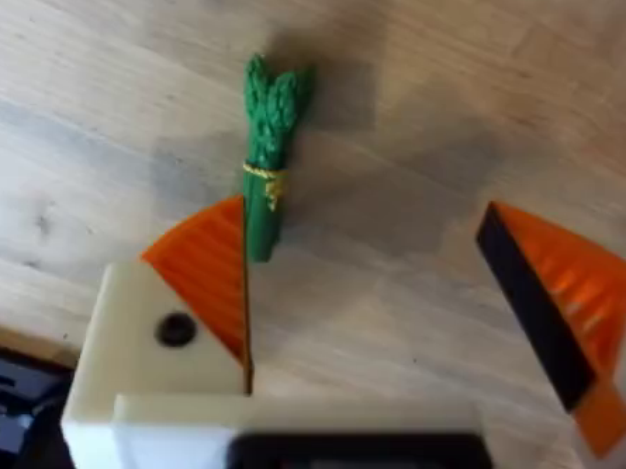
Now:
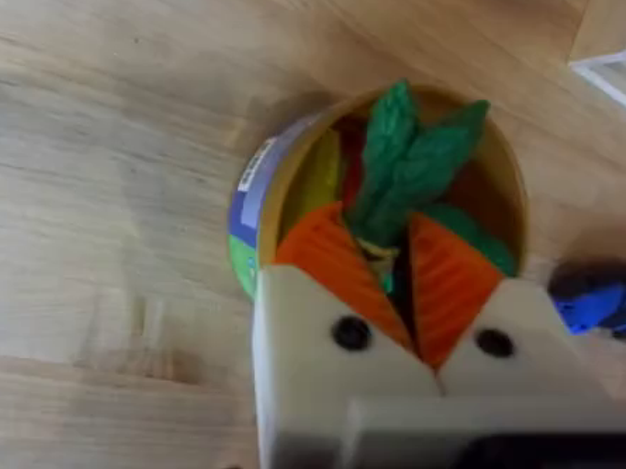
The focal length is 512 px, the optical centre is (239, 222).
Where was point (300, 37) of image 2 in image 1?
out of view
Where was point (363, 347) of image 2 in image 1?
on the gripper
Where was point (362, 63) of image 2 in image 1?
out of view
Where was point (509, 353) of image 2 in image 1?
on the gripper
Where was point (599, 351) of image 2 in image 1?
out of view
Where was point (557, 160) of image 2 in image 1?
out of view
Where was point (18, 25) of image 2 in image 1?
out of view
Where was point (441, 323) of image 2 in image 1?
on the gripper
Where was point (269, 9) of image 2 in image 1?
out of view
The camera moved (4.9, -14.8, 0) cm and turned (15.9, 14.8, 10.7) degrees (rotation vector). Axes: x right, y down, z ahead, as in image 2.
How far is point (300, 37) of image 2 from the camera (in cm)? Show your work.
In image 1: out of view, so can't triangulate
Estimated depth ≈ 32.1 cm
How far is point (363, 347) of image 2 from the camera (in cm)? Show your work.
In image 1: it moves with the camera, so can't triangulate
Estimated depth ≈ 11.1 cm
